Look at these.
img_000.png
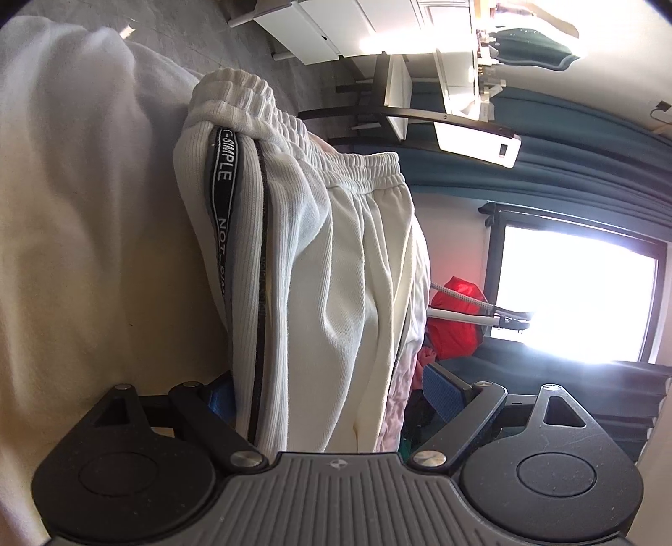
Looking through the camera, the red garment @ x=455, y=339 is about 148.6 cm away.
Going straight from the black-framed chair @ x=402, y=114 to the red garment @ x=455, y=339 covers 107.8 cm.
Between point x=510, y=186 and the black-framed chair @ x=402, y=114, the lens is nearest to the black-framed chair @ x=402, y=114.
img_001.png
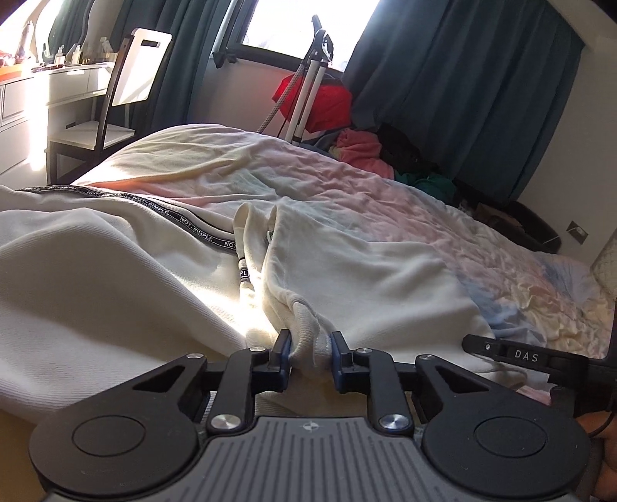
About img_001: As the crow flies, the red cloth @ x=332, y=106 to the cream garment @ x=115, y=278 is 136.8 cm.
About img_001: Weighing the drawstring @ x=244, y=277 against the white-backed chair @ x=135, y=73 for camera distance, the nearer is the drawstring.
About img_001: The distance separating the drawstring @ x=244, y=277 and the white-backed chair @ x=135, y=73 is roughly 125.4 cm.
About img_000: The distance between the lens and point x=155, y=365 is 12.2 cm.
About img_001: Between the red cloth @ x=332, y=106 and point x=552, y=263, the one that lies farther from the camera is the red cloth @ x=332, y=106.
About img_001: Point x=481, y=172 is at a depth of 171.8 cm.
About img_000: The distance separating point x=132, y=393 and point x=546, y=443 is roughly 12.2 cm.
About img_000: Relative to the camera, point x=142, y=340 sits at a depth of 11.6 cm.
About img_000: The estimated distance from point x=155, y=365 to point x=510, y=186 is 187.6 cm.
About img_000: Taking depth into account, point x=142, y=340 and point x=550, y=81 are 207.1 cm apart.
